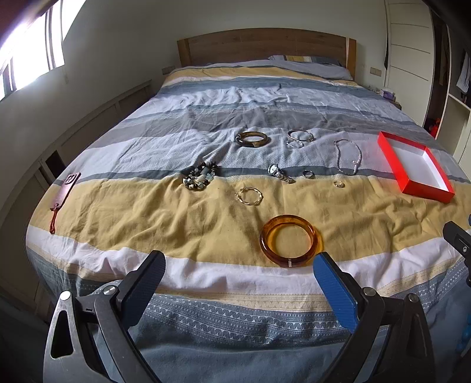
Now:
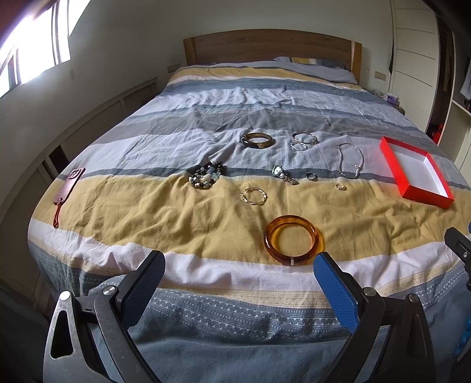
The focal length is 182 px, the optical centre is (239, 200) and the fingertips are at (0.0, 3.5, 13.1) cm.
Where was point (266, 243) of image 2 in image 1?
[263, 245]
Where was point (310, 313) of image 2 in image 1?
[310, 316]
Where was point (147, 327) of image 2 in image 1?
[142, 333]
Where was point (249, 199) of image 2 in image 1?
[244, 199]
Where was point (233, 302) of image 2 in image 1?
[229, 306]
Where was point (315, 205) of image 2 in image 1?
[312, 203]
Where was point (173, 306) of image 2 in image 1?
[167, 312]
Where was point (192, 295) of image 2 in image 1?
[186, 300]
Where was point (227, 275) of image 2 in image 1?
[222, 279]
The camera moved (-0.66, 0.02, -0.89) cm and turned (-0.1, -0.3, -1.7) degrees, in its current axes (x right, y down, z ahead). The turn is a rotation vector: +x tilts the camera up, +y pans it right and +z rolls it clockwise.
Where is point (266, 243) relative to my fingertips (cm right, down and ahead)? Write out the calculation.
Match in image 1: (263, 245)
Lens distortion: small
Without the rotation = (263, 245) rotated by (0.1, 0.3, 1.7) degrees = (263, 245)
Parallax in x = 263 - 266 = -3 px, too small to triangulate
Estimated depth ≈ 23.3 cm
Right of the camera ≈ 3.6 cm
Down from the camera ≈ 5.6 cm
Offset = (right, down, depth) - fingertips = (3.6, 5.6, 23.3) - (0.0, 3.5, 13.1) = (3.6, 2.1, 10.2) cm
Between the fingers? no
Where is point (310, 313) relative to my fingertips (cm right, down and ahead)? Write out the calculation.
Match in image 1: (310, 316)
Lens distortion: too large to triangulate
Estimated depth ≈ 15.8 cm
Right of the camera ≈ 7.7 cm
Down from the camera ≈ 12.1 cm
Offset = (right, down, depth) - fingertips = (7.7, 12.1, 15.8) - (0.0, 3.5, 13.1) = (7.7, 8.6, 2.7) cm
Between the fingers? no
